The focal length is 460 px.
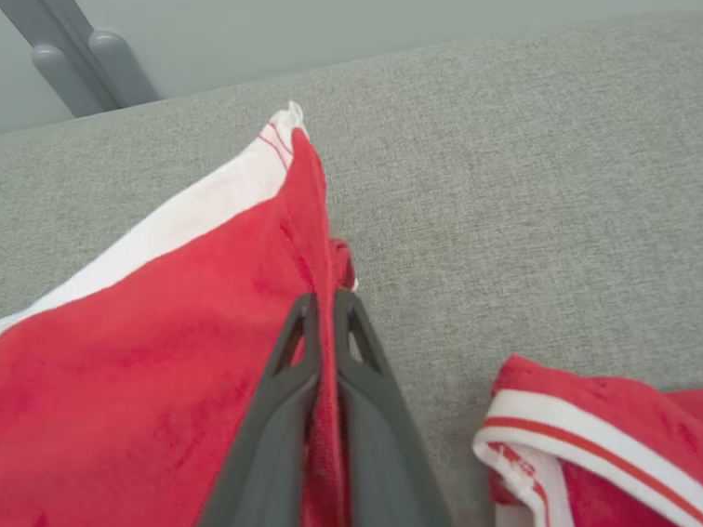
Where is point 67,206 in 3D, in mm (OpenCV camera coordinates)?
(-149, -30, 229)

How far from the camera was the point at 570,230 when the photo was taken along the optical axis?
0.684 feet

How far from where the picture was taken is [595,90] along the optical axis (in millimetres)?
255

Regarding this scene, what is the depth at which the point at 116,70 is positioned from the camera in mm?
516

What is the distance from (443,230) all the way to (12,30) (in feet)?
1.724

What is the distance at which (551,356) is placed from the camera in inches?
7.15

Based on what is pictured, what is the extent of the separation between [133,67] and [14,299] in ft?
1.371

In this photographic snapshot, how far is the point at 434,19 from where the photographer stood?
531 millimetres

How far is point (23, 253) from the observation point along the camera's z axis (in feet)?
0.702

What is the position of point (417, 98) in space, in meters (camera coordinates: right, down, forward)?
(0.035, -0.090, 0.256)

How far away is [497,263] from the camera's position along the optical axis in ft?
0.658

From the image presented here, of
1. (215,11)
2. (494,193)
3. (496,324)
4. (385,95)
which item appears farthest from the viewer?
(215,11)

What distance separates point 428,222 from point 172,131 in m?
0.155

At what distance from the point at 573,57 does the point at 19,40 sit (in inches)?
21.13

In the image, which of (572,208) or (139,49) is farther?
(139,49)

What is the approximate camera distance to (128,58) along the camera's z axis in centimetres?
50.9

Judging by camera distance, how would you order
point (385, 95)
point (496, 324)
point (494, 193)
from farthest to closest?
point (385, 95) > point (494, 193) > point (496, 324)

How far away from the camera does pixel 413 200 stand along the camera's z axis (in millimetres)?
218

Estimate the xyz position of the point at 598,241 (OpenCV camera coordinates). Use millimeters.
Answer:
(105, -9, 206)

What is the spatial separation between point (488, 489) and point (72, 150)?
27.0cm

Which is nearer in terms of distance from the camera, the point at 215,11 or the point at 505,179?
the point at 505,179

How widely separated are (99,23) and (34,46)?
0.268 ft

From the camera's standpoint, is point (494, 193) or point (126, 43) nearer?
point (494, 193)
